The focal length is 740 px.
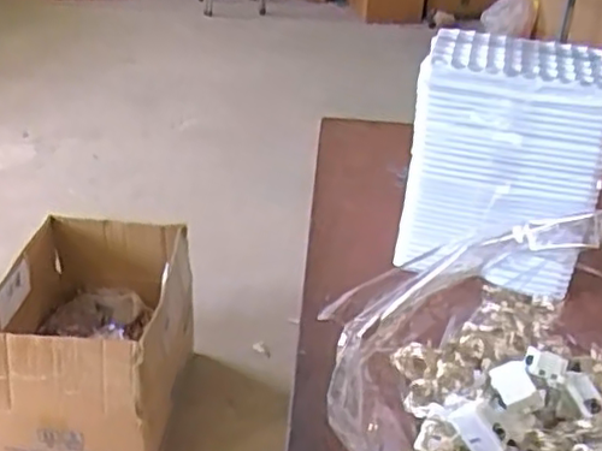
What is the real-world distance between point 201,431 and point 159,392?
0.426 feet

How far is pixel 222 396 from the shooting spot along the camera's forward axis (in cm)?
140.5

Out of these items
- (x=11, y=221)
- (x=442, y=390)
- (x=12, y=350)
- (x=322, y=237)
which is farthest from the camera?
(x=11, y=221)

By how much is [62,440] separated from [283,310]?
70.0cm

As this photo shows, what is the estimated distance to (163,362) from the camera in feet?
4.236

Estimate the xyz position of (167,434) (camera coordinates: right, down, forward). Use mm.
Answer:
(-242, 381, 1335)

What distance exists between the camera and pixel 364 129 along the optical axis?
0.793 meters

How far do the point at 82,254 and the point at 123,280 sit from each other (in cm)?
9.3

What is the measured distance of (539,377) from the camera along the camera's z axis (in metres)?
0.386

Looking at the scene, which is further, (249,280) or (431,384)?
(249,280)

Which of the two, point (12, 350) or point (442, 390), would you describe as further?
point (12, 350)

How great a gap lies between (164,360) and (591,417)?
3.338 ft

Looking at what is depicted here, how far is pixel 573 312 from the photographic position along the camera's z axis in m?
0.511

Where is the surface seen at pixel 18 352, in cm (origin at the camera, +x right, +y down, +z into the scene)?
(-42.9, 19.4, 112.0)

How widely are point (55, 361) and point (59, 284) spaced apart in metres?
0.377

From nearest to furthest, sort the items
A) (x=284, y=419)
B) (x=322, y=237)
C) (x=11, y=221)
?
(x=322, y=237) < (x=284, y=419) < (x=11, y=221)

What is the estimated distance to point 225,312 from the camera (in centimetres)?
185.4

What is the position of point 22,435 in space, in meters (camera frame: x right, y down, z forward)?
(-0.455, 0.344, 1.196)

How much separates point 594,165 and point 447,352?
0.585ft

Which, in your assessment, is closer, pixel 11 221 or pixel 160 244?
pixel 160 244

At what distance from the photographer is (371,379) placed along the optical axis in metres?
0.435

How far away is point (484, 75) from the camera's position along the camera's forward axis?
0.501 m

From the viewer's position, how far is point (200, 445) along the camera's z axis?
132.4 cm
